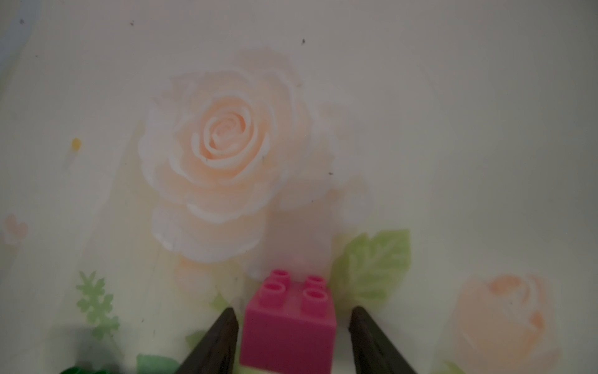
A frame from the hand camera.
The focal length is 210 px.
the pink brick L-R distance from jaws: 0.2 centimeters to the left
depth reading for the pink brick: 7.4 centimeters
